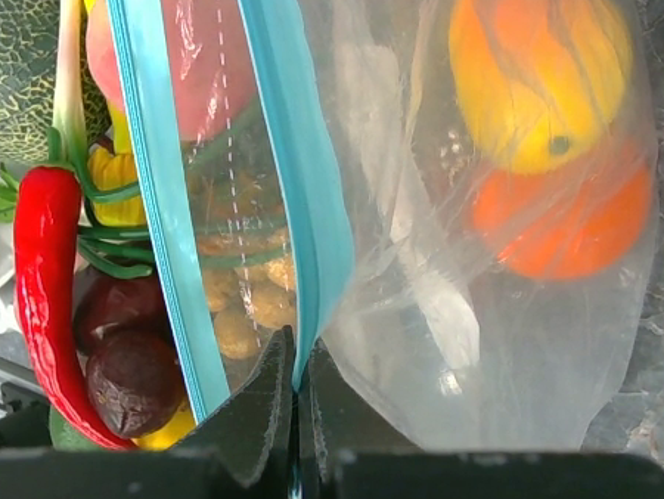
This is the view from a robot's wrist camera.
Query: Depth estimate for the point at (472,482), please. I need it in millimetres. Tell me briefly.
Result: The point at (472,482) lies at roughly 33 millimetres from the camera.
Query: What is the distance between the camera and the point at (12,425), in millimetres? Tell me briefly.
Result: The camera is separated from the point at (12,425) by 633 millimetres.
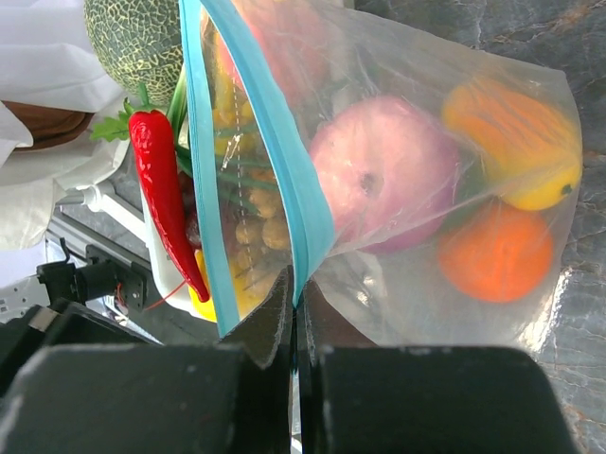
Query: Depth estimate for the point at (335,77), please. I need it in millimetres. Tell me briefly.
Result: The point at (335,77) lies at roughly 314 millimetres from the camera.
Query: What is the distance between the camera and the point at (316,86), in millimetres? Tell me briefly.
Result: The camera is separated from the point at (316,86) by 312 millimetres.
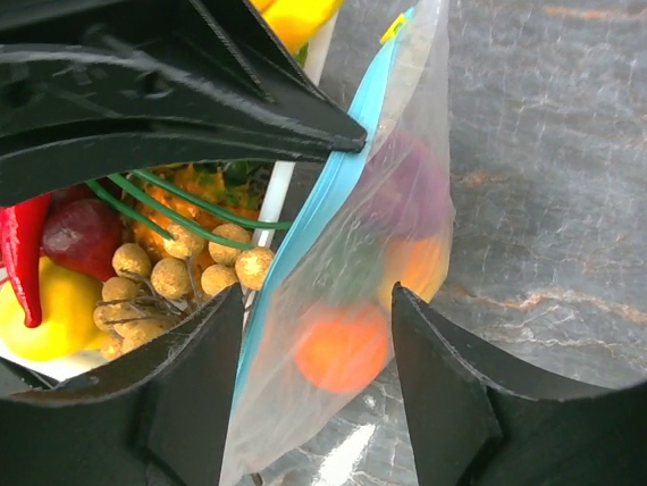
Query: Depth estimate for the point at (64,366), please. I need it in millimetres. Tell me briefly.
Result: The point at (64,366) lies at roughly 315 millimetres from the camera.
Query: What is the distance between the camera and the point at (472,303), in millimetres? Tell me briefly.
Result: The camera is separated from the point at (472,303) by 377 millimetres.
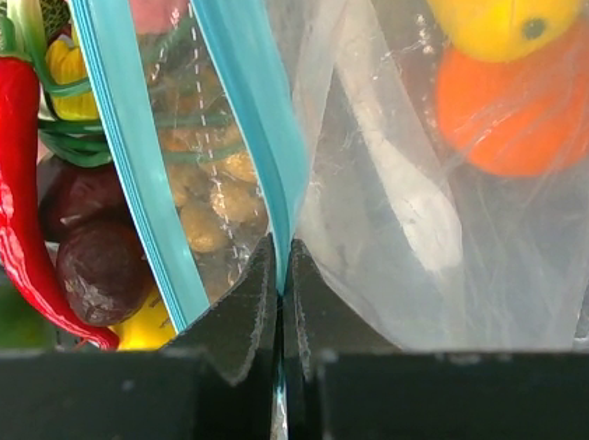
Query: Depth estimate for the point at (414,217), please. I need it in millimetres. Tell me briefly.
Result: The point at (414,217) lies at roughly 309 millimetres from the camera.
Query: What is the distance between the camera and the point at (536,120), in millimetres? Tell me briefly.
Result: The camera is separated from the point at (536,120) by 284 millimetres.
